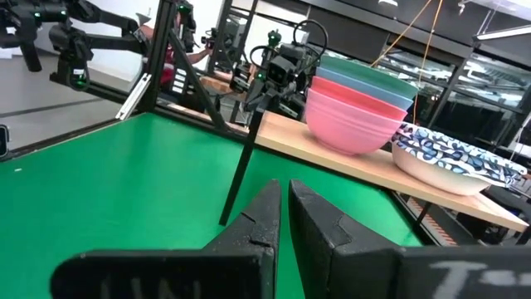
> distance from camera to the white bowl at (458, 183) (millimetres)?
367 mm
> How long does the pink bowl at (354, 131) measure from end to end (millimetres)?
123 mm
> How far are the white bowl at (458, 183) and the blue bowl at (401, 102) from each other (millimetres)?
137 mm
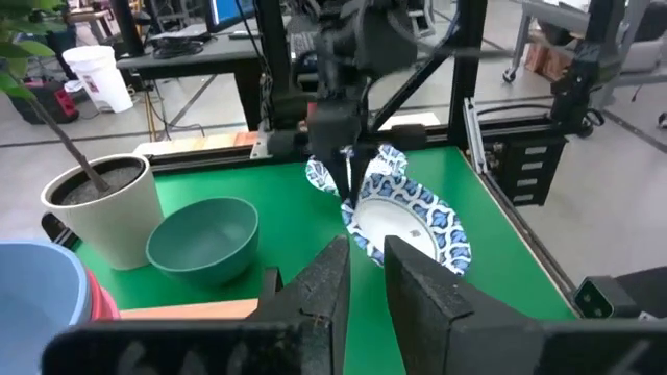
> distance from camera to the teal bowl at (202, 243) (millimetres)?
510 mm
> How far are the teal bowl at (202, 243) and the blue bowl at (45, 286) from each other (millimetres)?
320 mm
